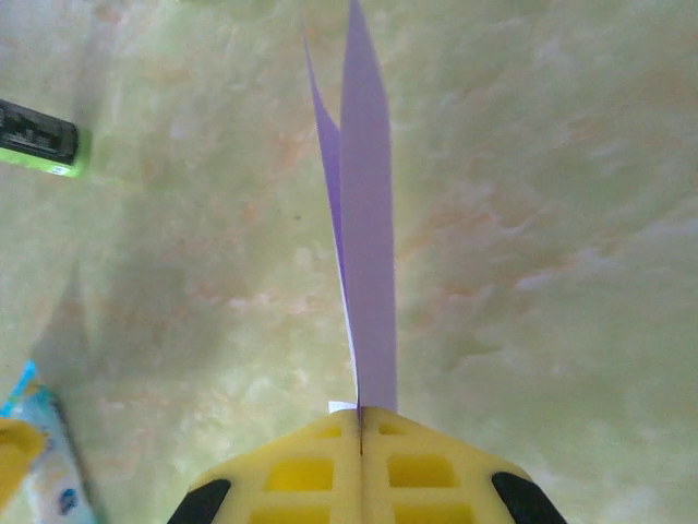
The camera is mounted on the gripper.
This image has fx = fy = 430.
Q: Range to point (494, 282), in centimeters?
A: 18.9 cm.
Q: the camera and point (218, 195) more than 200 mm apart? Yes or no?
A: Yes.
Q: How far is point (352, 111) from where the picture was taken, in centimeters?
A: 22.4 cm.
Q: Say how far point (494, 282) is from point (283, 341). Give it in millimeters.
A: 126 mm.
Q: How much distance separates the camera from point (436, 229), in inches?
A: 8.1 in.
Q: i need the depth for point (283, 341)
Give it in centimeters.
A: 25.0 cm.
